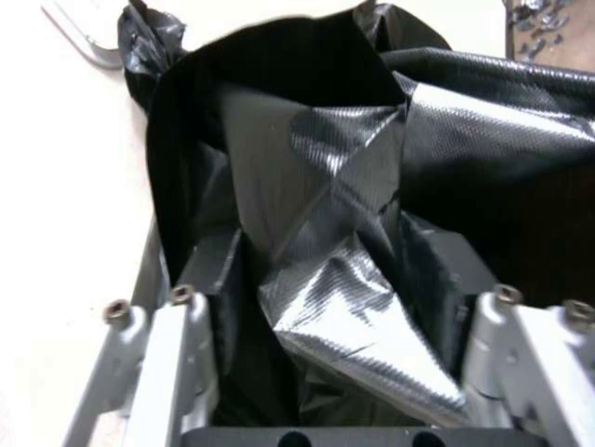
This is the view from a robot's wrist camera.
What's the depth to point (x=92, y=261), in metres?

0.195 m.

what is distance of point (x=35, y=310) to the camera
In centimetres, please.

17.3 cm.

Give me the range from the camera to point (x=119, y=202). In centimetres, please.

21.1 cm.

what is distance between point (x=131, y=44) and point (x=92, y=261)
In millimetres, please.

114 mm.

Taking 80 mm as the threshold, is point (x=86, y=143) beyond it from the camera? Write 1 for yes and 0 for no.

1

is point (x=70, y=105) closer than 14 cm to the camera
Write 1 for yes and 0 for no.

0

